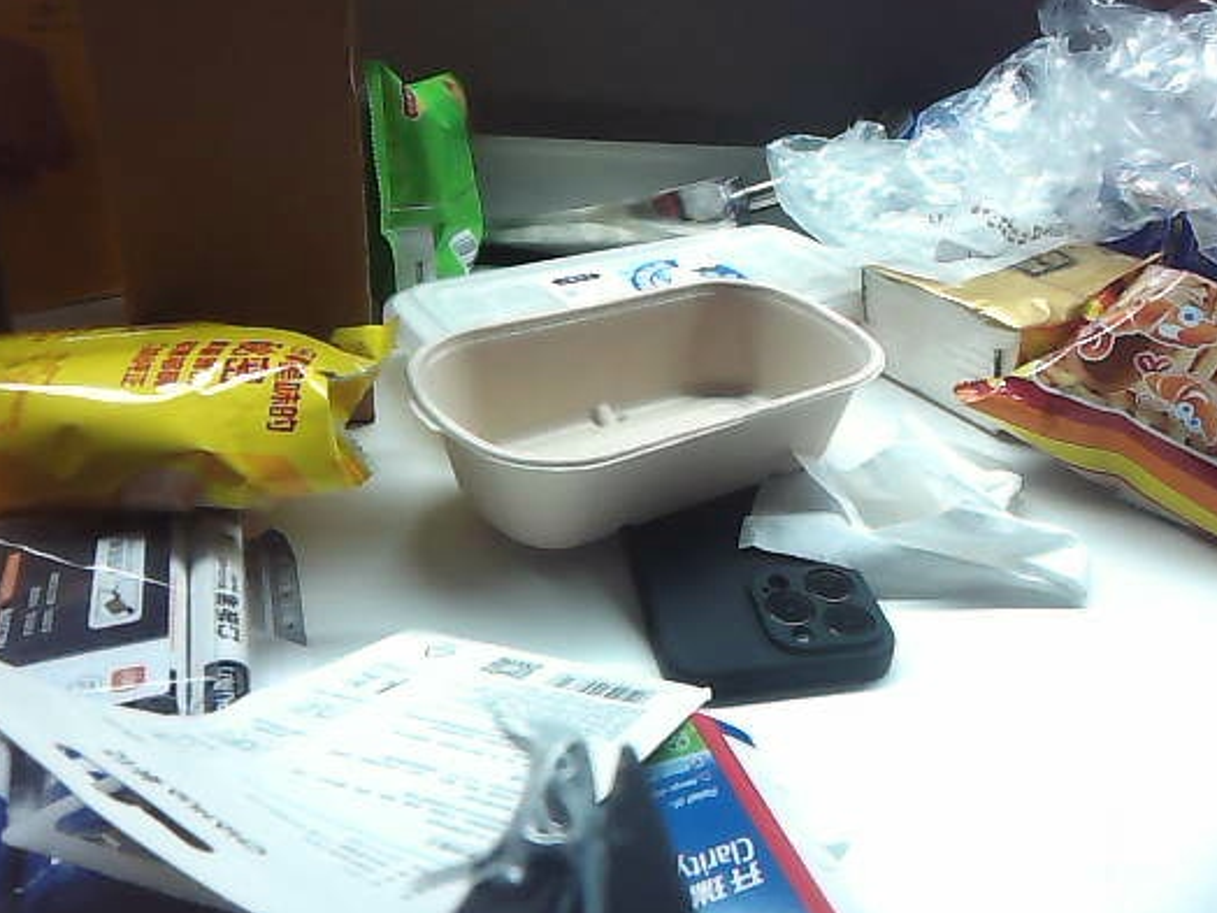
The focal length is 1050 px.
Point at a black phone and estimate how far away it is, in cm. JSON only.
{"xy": [753, 616], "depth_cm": 35.5}
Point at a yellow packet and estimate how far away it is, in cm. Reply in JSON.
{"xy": [147, 414], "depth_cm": 33.0}
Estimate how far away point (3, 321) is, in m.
0.434
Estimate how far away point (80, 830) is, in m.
0.207
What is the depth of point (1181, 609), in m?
0.392
